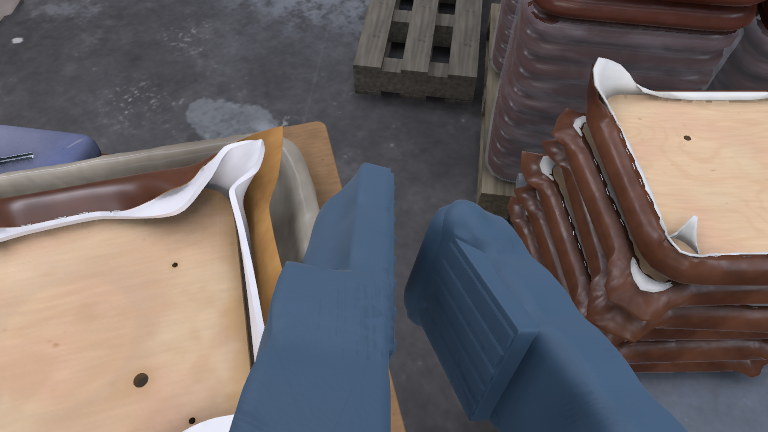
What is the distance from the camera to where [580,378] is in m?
0.094

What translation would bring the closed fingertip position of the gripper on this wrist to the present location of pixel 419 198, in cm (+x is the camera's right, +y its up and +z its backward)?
(11.0, 5.5, -147.4)

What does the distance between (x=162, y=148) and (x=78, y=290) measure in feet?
0.670

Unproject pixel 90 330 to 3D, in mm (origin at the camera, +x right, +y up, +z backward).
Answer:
(-283, -110, -506)

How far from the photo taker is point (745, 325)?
811 millimetres

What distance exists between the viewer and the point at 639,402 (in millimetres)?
91

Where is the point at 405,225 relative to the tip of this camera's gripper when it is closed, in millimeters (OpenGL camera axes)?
(65, -27, -1420)

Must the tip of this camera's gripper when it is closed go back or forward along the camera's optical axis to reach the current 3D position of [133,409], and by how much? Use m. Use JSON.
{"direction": "forward", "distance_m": 0.315}

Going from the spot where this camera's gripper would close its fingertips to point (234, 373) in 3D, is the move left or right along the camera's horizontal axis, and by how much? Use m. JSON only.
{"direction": "left", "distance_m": 0.137}

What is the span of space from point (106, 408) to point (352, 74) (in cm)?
162.4

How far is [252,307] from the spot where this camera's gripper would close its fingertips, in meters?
0.365

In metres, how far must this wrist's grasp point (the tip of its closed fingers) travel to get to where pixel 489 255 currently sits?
0.039

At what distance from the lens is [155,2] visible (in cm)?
216.5

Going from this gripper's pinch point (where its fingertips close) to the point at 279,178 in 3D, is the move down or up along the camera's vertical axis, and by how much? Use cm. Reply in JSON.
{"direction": "up", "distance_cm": 4.7}

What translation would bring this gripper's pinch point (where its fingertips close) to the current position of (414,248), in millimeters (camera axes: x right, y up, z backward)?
(89, -94, -1376)

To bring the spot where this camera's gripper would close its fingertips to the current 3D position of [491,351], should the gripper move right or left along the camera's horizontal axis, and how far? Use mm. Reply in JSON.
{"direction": "right", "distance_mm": 23}

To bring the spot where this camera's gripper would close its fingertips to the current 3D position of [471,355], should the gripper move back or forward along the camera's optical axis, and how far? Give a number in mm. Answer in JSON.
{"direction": "back", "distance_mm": 37}

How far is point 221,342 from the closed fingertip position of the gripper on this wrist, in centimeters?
39.9

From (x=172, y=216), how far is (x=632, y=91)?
30.38 inches

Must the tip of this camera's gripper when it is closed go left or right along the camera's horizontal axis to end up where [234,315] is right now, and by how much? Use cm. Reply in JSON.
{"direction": "left", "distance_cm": 14.6}
